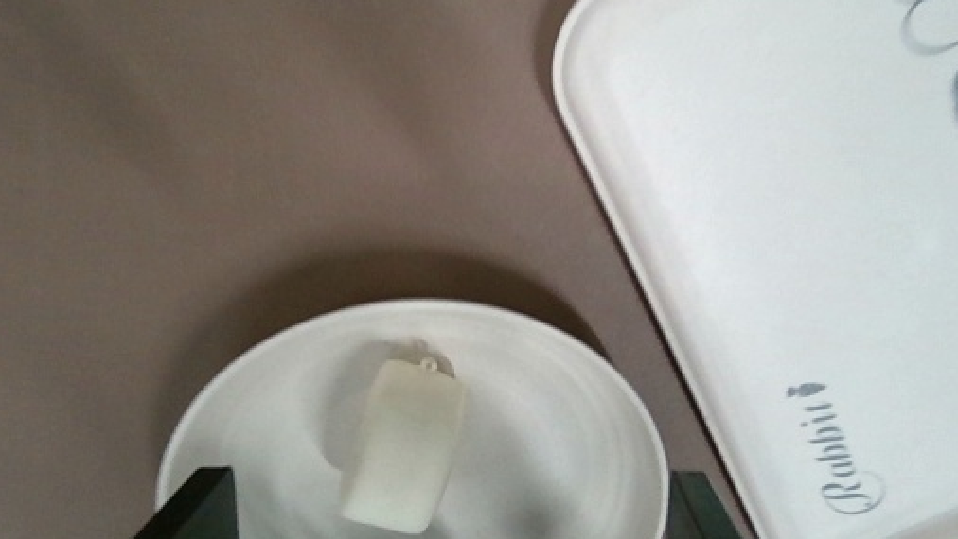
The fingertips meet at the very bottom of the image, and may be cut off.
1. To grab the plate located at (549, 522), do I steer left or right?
Right.
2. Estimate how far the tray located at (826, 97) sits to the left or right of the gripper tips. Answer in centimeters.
Right 12.6 centimeters.
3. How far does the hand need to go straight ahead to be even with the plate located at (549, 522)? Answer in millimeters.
140 millimeters.
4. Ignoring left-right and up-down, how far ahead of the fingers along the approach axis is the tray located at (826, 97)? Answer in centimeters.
10.4 centimeters.
